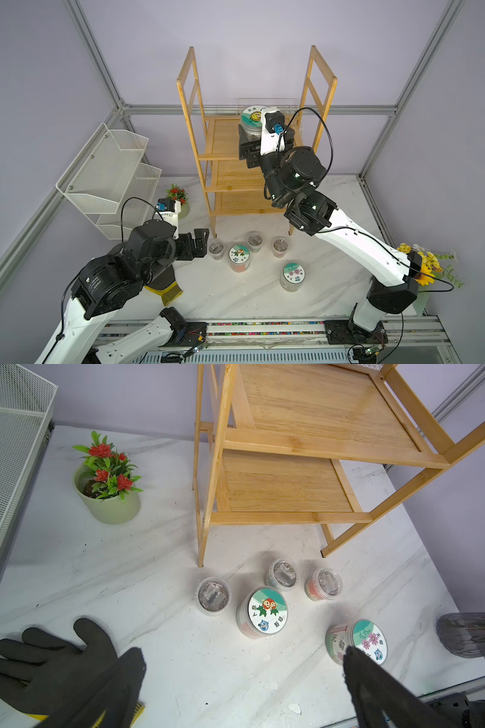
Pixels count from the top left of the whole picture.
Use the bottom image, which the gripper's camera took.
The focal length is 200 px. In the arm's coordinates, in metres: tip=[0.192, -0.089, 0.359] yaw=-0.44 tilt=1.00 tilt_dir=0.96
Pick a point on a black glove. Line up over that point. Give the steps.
Black glove: at (52, 663)
Spot straight below the gripper: (200, 664)
Gap right in the image ≈ -0.227 m
Gap up in the image ≈ 0.001 m
Image right, in the arm's axes = (cos(yaw), sin(yaw)) = (cos(-0.44), sin(-0.44)) = (0.905, -0.426)
Image up, in the arm's axes = (-sin(yaw), cos(yaw)) = (0.426, 0.905)
Move = gap right * image right + gap up * image up = -0.227 * (0.905, -0.426) + 0.001 * (0.426, 0.905) = (-0.205, 0.098) m
Goal = tip + move = (0.192, -0.089) + (-0.205, 0.098) = (-0.013, 0.009) m
Distance to move = sqrt((-0.205)^2 + 0.098^2) = 0.227 m
Lined up before moving (within 0.02 m)? 0.227 >= 0.02, so no
